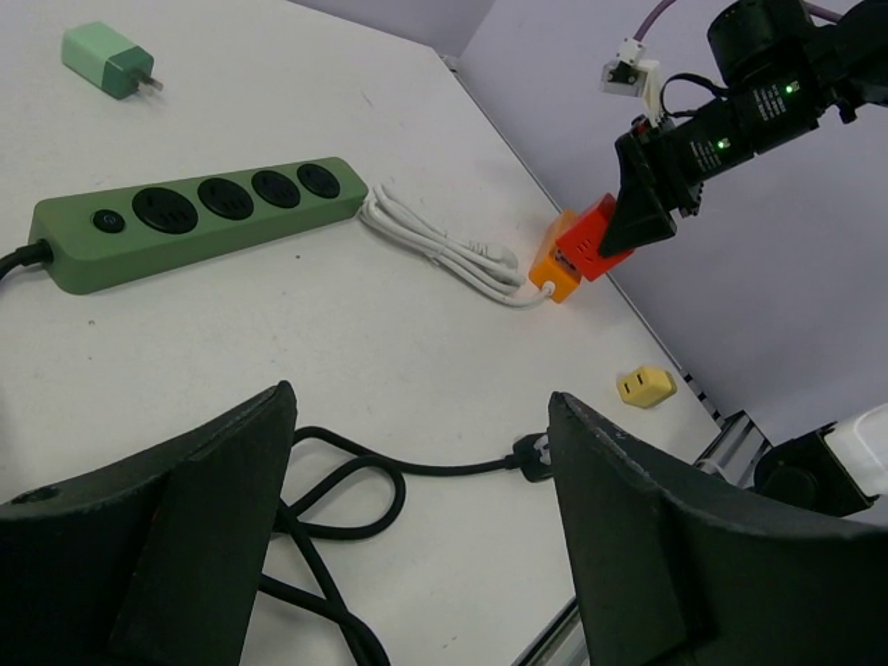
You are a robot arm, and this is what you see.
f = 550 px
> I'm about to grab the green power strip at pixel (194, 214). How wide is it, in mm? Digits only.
53
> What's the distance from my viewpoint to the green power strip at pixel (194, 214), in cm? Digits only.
34.0
